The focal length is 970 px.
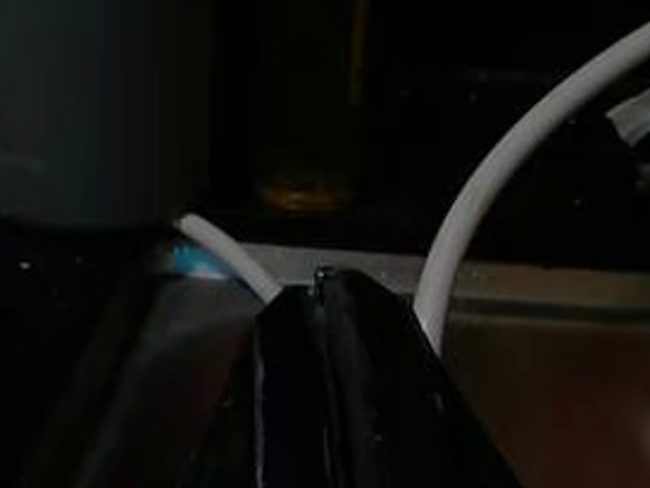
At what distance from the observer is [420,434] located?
79 millimetres

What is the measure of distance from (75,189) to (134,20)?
0.272 ft

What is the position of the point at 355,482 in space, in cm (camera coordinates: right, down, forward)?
(0.2, 1.8, 7.6)

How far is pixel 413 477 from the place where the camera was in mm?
74

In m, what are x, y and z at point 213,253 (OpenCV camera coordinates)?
(-0.054, 0.004, 0.461)

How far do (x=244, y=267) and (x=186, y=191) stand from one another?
47 millimetres

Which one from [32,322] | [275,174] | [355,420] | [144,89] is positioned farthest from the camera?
[275,174]

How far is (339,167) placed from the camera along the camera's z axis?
486 millimetres

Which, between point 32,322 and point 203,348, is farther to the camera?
point 203,348

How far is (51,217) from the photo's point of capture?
43.7cm

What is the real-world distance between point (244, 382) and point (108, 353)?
301 mm

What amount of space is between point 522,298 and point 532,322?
0.040ft

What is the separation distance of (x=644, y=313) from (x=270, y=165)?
19.2cm

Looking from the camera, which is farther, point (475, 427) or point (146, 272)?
point (146, 272)

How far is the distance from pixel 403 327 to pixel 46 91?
1.157ft

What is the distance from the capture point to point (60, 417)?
327mm

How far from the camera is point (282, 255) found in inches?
18.62

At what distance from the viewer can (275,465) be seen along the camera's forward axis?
0.077 metres

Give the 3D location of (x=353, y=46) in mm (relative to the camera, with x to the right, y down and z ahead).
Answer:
(13, -95, 459)

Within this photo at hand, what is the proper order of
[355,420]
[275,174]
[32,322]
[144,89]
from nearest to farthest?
[355,420] → [32,322] → [144,89] → [275,174]

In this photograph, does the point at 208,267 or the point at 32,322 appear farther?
the point at 208,267

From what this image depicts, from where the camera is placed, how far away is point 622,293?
47.0 centimetres

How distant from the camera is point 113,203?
43.8 centimetres
